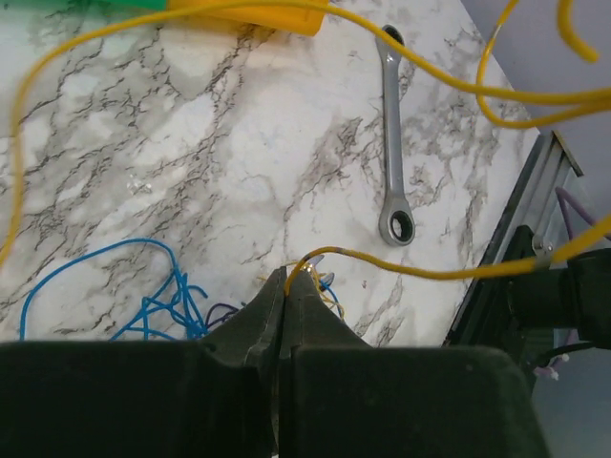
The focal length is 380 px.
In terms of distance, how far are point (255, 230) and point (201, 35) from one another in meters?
0.149

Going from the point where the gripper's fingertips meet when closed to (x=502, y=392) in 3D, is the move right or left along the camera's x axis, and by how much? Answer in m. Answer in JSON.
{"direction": "right", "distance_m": 0.022}

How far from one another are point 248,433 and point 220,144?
0.759ft

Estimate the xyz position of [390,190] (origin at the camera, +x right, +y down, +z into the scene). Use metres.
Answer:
(0.076, -0.040, 0.345)

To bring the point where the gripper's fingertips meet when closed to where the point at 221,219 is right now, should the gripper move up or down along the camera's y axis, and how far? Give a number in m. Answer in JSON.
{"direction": "up", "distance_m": 0.028}

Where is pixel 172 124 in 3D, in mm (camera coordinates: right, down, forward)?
(-91, -73, 249)

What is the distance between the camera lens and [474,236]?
41.4 cm

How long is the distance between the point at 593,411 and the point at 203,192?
1.805 ft

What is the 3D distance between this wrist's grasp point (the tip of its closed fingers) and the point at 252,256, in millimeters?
120

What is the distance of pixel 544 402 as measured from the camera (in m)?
0.419

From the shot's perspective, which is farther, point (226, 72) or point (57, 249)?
point (226, 72)

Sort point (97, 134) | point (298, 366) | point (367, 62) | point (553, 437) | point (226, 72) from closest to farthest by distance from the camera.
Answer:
point (298, 366), point (97, 134), point (226, 72), point (367, 62), point (553, 437)

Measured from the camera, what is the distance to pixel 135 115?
0.777 feet

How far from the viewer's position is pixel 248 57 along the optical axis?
0.959ft

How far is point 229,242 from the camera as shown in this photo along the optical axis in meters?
0.257

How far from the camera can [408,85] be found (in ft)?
1.303

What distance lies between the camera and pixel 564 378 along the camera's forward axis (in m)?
0.450

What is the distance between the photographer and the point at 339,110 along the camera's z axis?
1.102 ft

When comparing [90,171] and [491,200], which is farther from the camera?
[491,200]

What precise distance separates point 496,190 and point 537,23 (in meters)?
0.237

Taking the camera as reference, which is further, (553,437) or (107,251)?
(553,437)

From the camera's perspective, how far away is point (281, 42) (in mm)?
313

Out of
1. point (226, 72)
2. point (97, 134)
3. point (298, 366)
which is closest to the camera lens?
point (298, 366)

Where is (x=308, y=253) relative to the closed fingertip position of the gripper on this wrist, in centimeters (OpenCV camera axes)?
(0.7, -0.3, 14.0)

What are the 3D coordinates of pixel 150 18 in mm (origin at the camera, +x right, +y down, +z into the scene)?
(-106, -144, 248)

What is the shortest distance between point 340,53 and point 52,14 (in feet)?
0.744

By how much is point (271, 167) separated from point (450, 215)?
0.213 m
